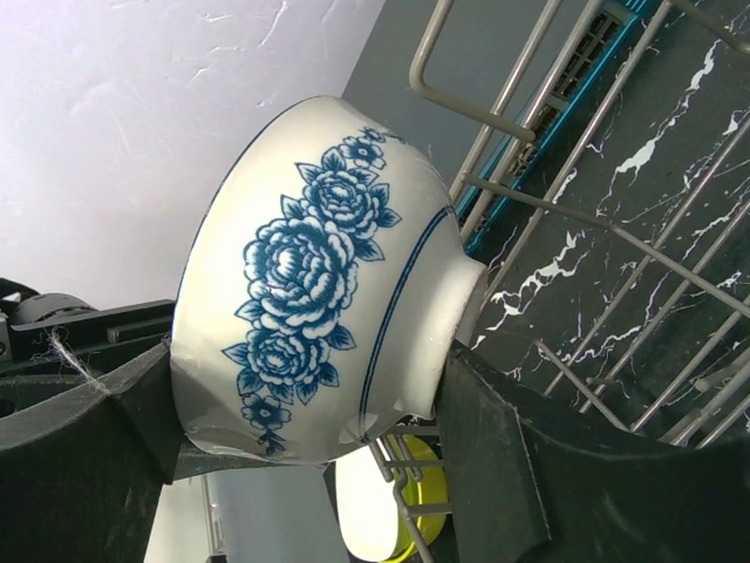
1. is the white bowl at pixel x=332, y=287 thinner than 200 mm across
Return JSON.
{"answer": true}
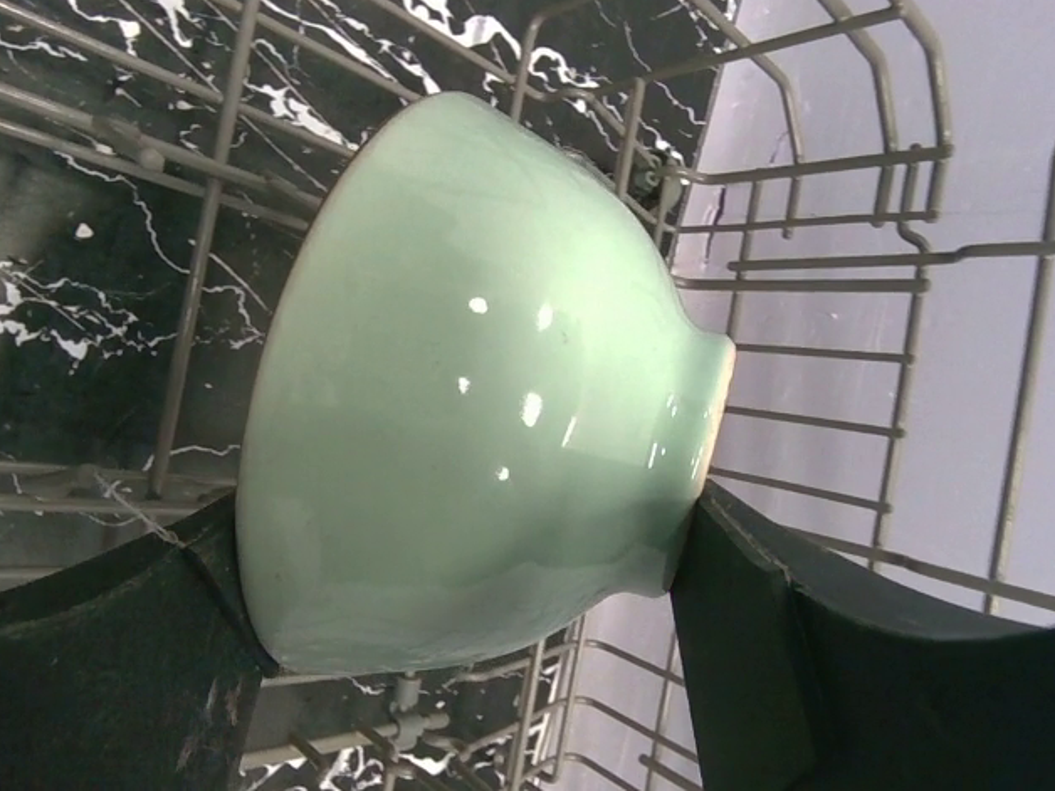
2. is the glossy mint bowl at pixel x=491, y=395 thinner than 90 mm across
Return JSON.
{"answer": true}
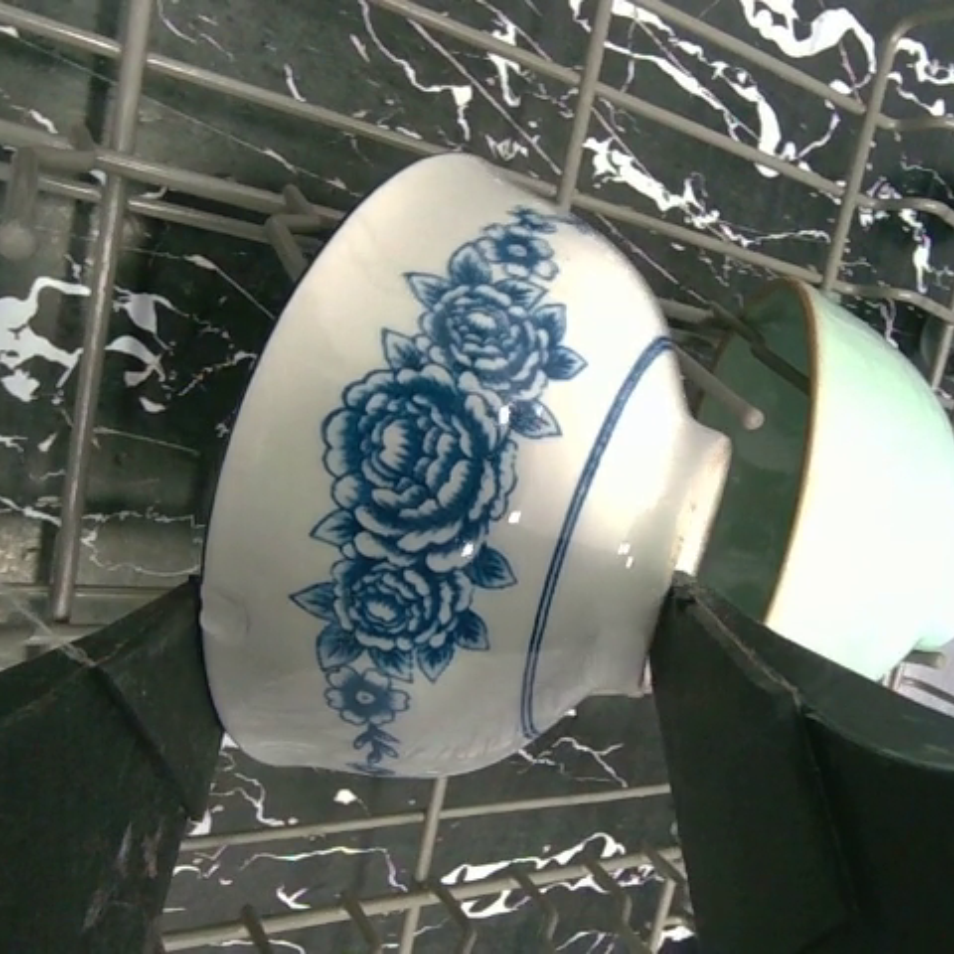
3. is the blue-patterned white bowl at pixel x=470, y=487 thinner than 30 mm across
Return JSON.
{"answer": false}
